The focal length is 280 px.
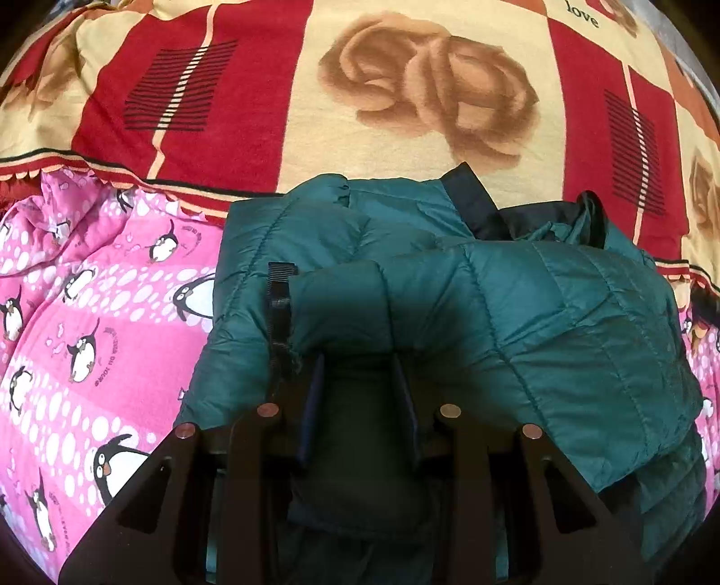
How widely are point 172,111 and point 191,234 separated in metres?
0.141

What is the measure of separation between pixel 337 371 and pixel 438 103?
228 millimetres

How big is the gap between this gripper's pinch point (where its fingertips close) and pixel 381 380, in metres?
0.022

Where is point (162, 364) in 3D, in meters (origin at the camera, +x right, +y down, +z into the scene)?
(-0.118, 0.042, 0.135)

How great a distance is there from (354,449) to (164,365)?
126mm

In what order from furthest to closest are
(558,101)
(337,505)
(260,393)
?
(558,101), (260,393), (337,505)

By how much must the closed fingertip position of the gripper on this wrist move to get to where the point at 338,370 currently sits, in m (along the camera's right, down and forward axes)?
(-0.008, -0.003, -0.017)

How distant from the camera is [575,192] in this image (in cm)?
19.7

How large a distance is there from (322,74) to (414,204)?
0.157 metres

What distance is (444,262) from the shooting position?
0.119m

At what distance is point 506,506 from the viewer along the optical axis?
0.168 feet

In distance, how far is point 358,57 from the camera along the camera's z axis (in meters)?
0.188

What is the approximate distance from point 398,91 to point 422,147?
58 millimetres

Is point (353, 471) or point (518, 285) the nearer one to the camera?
point (353, 471)

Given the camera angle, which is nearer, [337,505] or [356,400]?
[337,505]

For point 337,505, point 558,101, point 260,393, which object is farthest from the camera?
point 558,101

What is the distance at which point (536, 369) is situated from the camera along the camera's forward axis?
9.7cm

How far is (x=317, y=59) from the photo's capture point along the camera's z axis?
0.630ft

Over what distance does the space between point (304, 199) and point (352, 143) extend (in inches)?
3.10

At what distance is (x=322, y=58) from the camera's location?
0.191m

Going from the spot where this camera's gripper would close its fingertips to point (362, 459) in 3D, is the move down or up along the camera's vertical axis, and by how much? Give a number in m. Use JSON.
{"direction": "down", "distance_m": 0.020}

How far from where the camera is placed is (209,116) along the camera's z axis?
20.4 cm

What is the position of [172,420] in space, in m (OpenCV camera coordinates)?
(-0.099, 0.067, 0.114)

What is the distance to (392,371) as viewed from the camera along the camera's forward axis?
0.108 metres

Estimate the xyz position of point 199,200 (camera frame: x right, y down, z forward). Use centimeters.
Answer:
(-15.1, -9.1, 22.5)

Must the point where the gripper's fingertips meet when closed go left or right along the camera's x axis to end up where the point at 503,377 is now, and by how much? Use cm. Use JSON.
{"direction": "right", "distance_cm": 6.1}

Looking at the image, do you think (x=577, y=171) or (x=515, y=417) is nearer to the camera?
(x=515, y=417)
